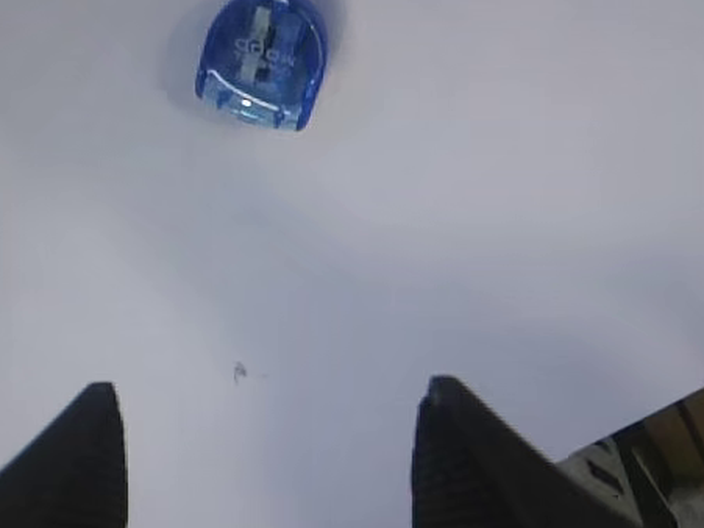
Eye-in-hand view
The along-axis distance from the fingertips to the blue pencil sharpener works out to 0.124m.
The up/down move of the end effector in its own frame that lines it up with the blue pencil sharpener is 0.030m up.
